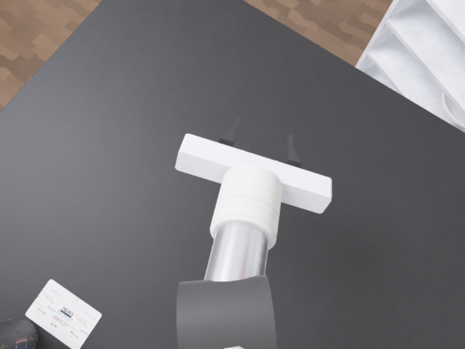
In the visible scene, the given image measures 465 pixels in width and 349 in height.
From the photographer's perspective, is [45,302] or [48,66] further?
[48,66]

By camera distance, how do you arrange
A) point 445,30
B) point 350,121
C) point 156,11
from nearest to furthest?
point 350,121, point 156,11, point 445,30

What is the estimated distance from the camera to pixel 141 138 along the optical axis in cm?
58.7

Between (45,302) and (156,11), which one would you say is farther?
(156,11)

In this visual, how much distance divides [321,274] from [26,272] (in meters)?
0.396

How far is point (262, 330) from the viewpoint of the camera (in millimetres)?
252

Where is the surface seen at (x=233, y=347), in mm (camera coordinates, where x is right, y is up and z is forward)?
(1, -109, 252)

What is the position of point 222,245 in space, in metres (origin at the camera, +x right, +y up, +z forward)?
(-0.007, -0.053, 0.300)

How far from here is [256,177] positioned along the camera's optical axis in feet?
1.105

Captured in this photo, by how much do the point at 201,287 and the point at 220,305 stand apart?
20 mm

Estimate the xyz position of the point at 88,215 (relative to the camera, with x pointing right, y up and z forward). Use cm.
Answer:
(-20.1, -5.7, 55.8)

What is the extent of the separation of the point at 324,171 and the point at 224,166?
258 mm

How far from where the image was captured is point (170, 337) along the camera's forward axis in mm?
517

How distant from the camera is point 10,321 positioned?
48.5cm

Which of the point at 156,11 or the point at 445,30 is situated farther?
the point at 445,30

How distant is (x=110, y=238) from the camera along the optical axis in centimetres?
55.0

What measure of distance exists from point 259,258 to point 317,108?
360 mm

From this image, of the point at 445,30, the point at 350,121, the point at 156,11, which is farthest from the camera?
the point at 445,30

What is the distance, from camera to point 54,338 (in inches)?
20.33

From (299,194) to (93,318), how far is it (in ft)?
1.094

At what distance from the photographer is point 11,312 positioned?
0.525m

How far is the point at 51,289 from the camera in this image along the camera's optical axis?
0.531 meters

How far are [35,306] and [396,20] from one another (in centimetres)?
94.5
